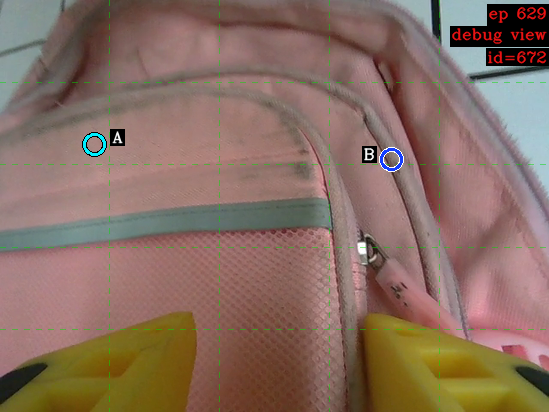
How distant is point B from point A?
about 11.8 centimeters
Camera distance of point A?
about 14.0 centimeters
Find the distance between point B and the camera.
about 12.2 centimeters
